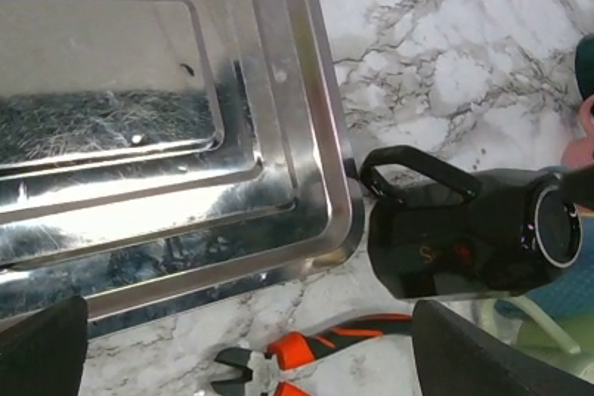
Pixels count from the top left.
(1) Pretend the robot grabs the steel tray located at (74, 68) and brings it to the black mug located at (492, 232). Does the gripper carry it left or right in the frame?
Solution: right
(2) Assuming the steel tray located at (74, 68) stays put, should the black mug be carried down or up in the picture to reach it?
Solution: up
